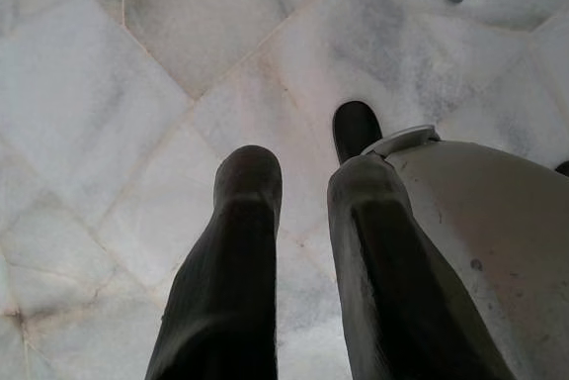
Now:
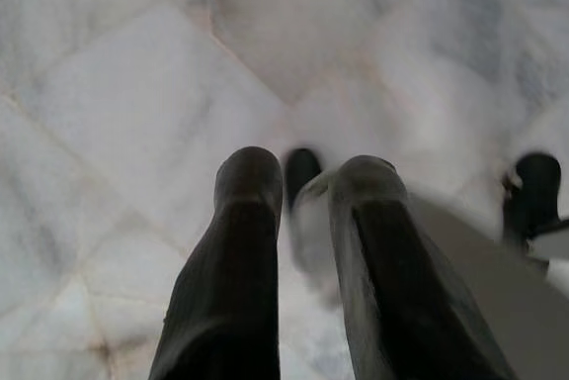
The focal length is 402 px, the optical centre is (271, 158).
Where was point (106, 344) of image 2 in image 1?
[20, 312]
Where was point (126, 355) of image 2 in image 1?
[38, 323]
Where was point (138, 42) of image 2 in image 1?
[58, 31]
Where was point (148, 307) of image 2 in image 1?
[59, 280]
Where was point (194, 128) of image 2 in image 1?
[105, 115]
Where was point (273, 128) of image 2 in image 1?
[177, 120]
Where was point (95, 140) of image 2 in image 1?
[16, 121]
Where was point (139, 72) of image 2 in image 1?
[58, 60]
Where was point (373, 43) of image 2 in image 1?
[276, 43]
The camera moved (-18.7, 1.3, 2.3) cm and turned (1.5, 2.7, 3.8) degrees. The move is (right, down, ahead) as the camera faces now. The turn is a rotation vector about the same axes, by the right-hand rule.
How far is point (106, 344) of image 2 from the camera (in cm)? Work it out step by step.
In image 1: (20, 312)
Lens distortion: small
With the camera's turn undone = (20, 312) rotated by (-1.5, -2.7, -3.8) degrees = (2, 347)
Shift in x = 2 − 106 = -104 px
Pixels from centre = 2 − 271 = -269 px
Depth = (focal length × move right − pixels from centre × move ahead) ÷ shift = (402 × (-18.7) − (-269) × 2.3) ÷ (-104) = (-7517.4 − (-618.7)) ÷ (-104) = -6898.7 ÷ (-104) = 66.3 cm
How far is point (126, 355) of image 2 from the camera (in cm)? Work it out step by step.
In image 1: (38, 323)
Lens distortion: small
With the camera's turn undone = (38, 323) rotated by (-1.5, -2.7, -3.8) degrees = (21, 357)
Shift in x = 21 − 126 = -105 px
Pixels from centre = 21 − 271 = -250 px
Depth = (focal length × move right − pixels from centre × move ahead) ÷ shift = (402 × (-18.7) − (-250) × 2.3) ÷ (-105) = (-7517.4 − (-575)) ÷ (-105) = -6942.4 ÷ (-105) = 66.1 cm
